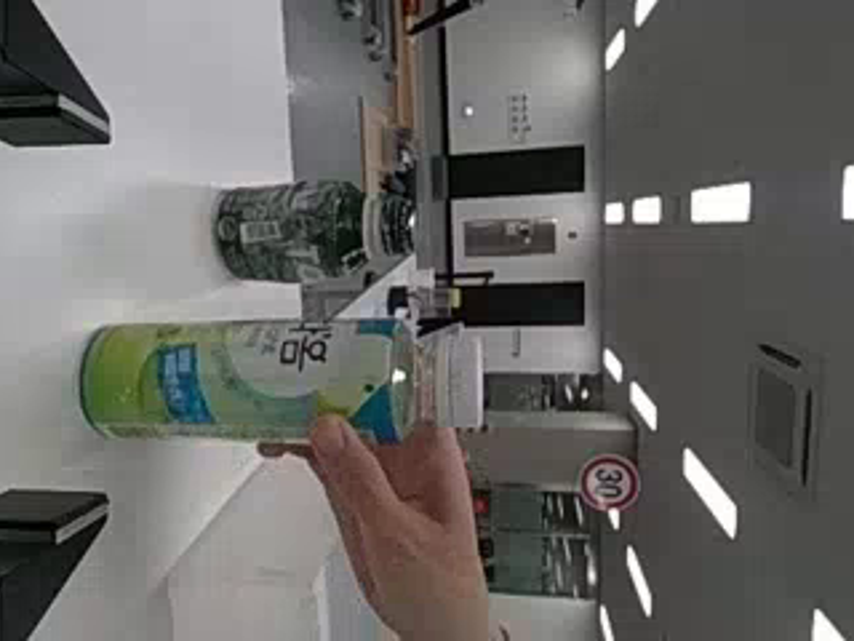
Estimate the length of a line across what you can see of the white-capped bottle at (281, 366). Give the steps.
Real size ~ 5.4 cm
Edge pixels: (281, 321), (281, 439)
Size in the image = 439 - 321 = 118 px
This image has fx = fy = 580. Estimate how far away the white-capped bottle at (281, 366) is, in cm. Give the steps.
Depth = focal length * real size / size in the image = 580 * 5.4 / 118 = 26.5 cm
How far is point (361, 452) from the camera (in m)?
0.24
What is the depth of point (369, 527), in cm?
25.5
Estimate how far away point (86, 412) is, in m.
0.28
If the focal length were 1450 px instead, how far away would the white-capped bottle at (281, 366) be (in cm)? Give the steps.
Depth = focal length * real size / size in the image = 1450 * 5.4 / 118 = 66.4 cm
